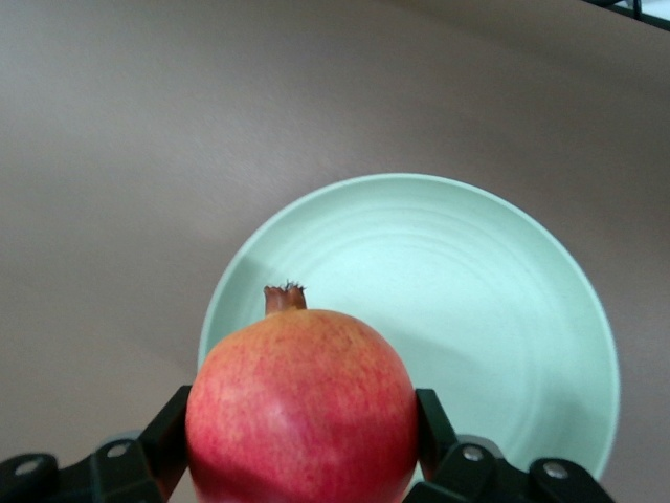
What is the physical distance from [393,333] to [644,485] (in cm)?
16.4

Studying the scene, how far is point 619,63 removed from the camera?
0.764 feet

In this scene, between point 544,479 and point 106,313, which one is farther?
point 106,313

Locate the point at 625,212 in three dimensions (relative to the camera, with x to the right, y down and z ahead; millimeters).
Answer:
(166, -24, 232)

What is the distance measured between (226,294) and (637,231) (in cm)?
24.1

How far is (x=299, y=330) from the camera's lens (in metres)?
0.130

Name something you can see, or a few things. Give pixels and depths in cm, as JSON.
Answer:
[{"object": "plate", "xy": [503, 293], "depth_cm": 23.4}, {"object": "pomegranate", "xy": [303, 402], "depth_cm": 11.3}]

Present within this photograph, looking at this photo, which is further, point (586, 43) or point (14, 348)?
point (14, 348)

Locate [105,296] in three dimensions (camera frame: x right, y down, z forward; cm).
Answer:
(-15.8, 2.9, 27.3)

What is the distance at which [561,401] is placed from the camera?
0.226 meters

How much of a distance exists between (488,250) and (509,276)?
0.019 m

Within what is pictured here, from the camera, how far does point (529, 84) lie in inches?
9.42

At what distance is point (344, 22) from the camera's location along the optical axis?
0.254 metres

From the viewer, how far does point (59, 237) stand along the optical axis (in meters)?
0.278

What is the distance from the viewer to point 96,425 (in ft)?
0.895

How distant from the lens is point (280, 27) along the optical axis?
0.259 metres

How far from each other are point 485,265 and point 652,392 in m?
0.119

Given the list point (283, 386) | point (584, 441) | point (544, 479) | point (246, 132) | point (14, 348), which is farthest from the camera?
point (14, 348)
